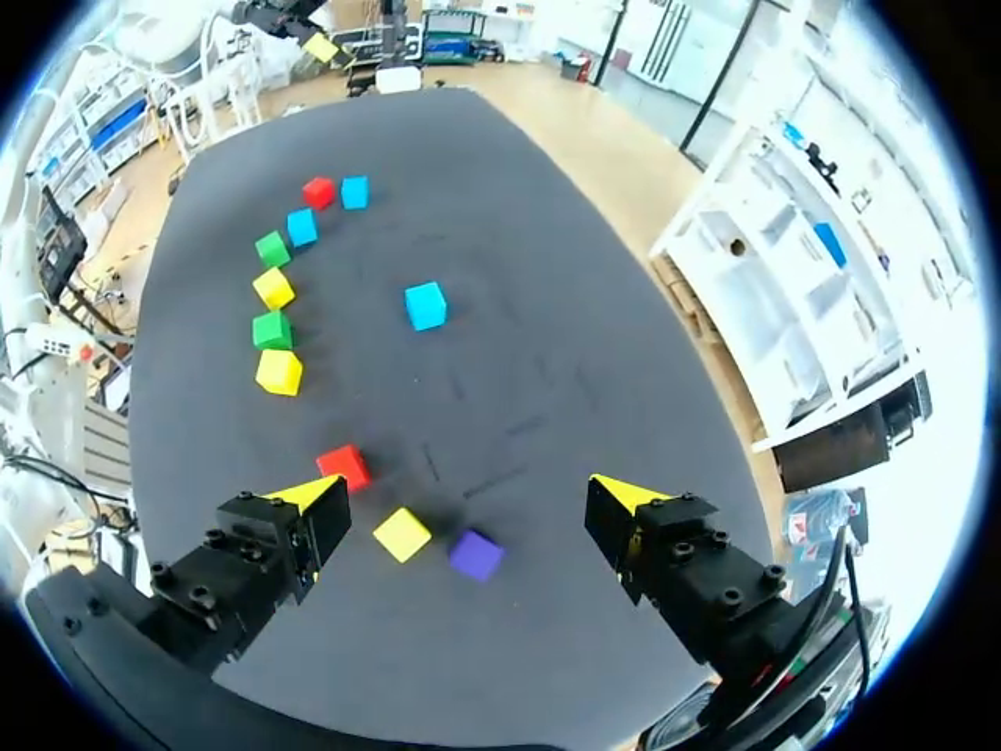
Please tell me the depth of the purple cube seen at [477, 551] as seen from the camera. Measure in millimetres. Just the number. 209
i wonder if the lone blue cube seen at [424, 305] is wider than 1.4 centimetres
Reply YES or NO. YES
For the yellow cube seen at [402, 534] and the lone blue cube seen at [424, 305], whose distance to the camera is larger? lone blue cube
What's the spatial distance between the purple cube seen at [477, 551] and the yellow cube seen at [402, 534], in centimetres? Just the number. 5.5
